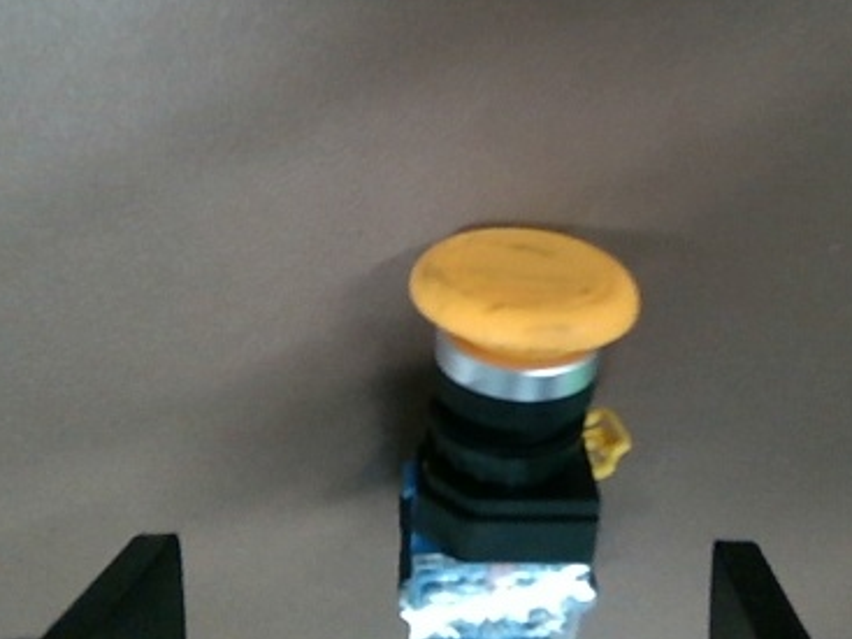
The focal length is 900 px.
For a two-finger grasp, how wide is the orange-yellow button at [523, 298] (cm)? roughly 3.6 cm
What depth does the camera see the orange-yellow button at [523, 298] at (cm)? roughly 14.2 cm
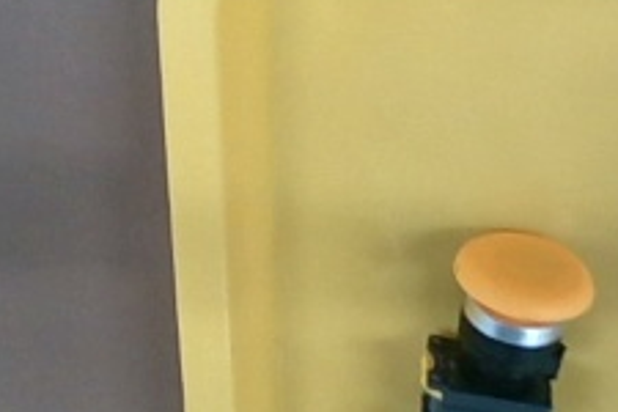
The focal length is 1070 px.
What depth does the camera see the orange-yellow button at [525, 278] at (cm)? roughly 29.1 cm
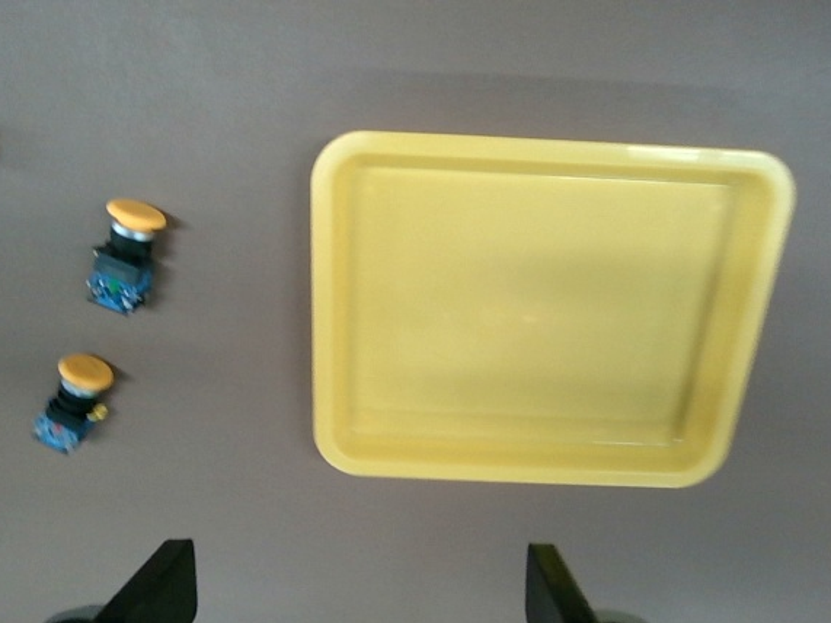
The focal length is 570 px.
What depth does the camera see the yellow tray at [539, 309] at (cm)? roughly 44.2 cm
